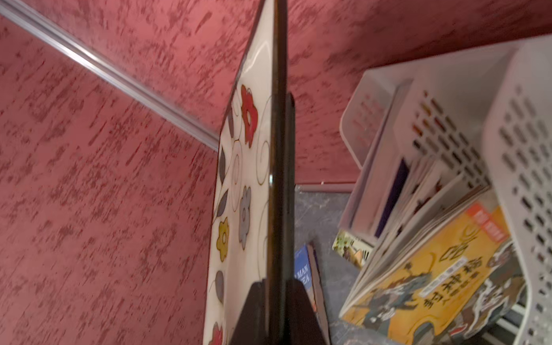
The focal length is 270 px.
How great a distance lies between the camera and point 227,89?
0.518m

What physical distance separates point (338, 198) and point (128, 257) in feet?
1.713

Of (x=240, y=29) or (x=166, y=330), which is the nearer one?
(x=240, y=29)

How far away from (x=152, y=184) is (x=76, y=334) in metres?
0.320

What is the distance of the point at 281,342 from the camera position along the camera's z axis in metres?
0.074

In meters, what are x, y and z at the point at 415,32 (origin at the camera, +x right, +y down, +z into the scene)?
(0.147, -0.138, 0.269)

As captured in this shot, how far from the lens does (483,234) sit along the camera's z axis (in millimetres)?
251

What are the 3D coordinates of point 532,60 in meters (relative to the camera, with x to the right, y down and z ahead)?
(0.198, -0.081, 0.199)

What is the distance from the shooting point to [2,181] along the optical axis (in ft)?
1.728

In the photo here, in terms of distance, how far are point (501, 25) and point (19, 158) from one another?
0.801 m

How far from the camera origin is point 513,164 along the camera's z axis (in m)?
0.217

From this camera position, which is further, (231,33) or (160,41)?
(160,41)

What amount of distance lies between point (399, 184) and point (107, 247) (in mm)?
636

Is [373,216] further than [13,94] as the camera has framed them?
No

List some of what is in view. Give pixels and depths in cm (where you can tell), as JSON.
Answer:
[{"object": "square flowered plate", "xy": [256, 176]}, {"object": "yellow booklet", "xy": [433, 282], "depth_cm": 27.8}]

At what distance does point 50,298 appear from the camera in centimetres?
56.6

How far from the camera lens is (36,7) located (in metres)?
0.514

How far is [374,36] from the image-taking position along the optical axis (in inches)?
11.43
